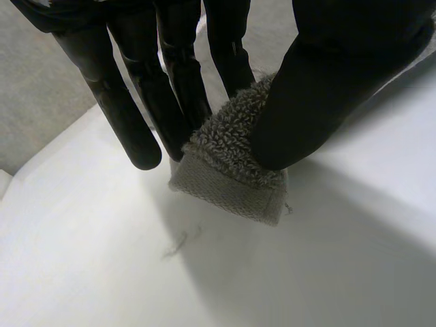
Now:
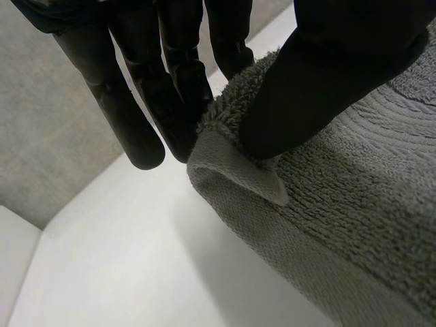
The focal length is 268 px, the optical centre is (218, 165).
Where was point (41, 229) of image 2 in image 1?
[12, 175]
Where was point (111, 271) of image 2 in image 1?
[69, 188]
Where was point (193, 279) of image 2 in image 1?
[130, 179]
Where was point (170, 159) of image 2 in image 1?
hidden
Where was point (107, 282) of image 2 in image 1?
[65, 196]
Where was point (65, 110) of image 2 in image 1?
[33, 58]
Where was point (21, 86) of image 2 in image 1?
out of view
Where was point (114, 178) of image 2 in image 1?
[82, 125]
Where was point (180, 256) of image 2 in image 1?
[124, 168]
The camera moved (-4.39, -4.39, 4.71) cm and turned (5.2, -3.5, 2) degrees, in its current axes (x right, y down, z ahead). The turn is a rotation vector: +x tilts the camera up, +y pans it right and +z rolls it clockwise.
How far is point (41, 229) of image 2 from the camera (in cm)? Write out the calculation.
Same point in image 1: (12, 175)
Lens distortion: small
With the camera's turn undone = (12, 175) rotated by (-5.2, 3.5, -2) degrees = (36, 205)
Disparity in y = 205 - 229 = -24 px
Pixels from centre = 205 - 165 = 40 px
Depth = (focal length * move down - pixels from centre * move ahead) / disparity = (268 * (-4.39) - 40 * 4.71) / (-24) = (-1176.52 - 188.4) / (-24) = -1364.92 / (-24) = 56.9 cm
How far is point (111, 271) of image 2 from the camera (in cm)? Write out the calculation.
Same point in image 1: (69, 188)
Lens distortion: small
With the camera's turn undone = (69, 188) rotated by (-5.2, 3.5, -2) degrees = (89, 216)
Disparity in y = 216 - 271 = -55 px
Pixels from centre = 216 - 165 = 51 px
Depth = (focal length * move down - pixels from centre * move ahead) / disparity = (268 * (-4.39) - 51 * 4.71) / (-55) = (-1176.52 - 240.21) / (-55) = -1416.73 / (-55) = 25.8 cm
